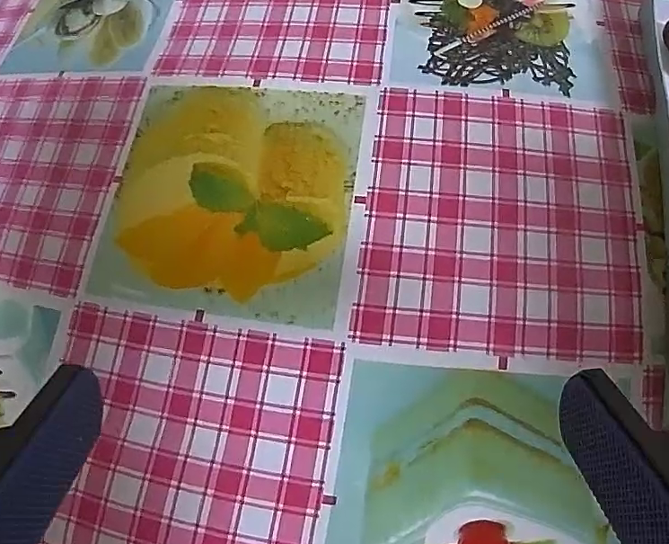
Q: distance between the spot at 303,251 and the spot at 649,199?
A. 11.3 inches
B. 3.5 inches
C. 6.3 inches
C
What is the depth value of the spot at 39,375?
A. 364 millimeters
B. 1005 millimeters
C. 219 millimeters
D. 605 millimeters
C
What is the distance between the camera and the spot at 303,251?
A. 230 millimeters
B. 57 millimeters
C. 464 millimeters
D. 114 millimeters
A
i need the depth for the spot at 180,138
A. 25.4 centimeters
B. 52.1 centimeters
A
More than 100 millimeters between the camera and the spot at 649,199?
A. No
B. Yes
B
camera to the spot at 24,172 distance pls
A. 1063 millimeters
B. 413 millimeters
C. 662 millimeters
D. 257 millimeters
D
